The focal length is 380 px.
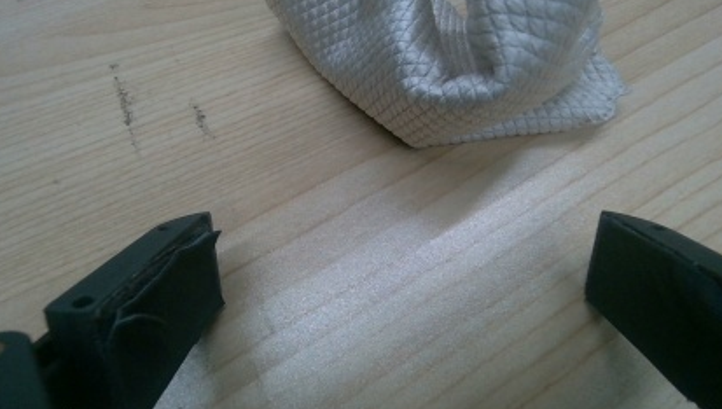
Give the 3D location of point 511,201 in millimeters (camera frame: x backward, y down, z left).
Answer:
(-108, -1, -43)

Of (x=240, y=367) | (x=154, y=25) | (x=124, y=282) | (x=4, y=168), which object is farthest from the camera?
(x=154, y=25)

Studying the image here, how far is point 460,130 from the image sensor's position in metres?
0.09

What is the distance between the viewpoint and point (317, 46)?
0.390ft

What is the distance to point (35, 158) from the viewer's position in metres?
0.12

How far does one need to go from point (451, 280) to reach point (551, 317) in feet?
0.09

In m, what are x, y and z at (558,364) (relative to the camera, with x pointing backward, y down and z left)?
(-0.090, 0.038, -0.047)

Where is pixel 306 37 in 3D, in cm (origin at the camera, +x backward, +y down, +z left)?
(-11.9, -5.3, 1.7)

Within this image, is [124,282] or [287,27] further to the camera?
[287,27]

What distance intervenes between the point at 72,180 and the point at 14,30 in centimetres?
7.8

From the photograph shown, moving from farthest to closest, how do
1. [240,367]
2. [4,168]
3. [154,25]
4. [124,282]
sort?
[154,25] > [4,168] > [240,367] > [124,282]

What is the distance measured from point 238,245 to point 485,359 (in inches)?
2.74

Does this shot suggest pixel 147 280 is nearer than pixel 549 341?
Yes

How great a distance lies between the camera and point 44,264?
0.334ft

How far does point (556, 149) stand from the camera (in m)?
0.12

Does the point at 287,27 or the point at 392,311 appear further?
the point at 287,27

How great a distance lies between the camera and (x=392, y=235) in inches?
4.11

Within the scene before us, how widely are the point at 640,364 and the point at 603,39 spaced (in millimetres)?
111

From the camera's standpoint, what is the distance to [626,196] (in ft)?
0.36

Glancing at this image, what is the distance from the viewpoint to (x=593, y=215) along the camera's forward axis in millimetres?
106

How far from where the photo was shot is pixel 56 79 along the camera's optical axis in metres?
0.13

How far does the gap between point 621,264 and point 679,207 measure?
0.05 meters

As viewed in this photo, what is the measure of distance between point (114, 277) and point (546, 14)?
0.09m
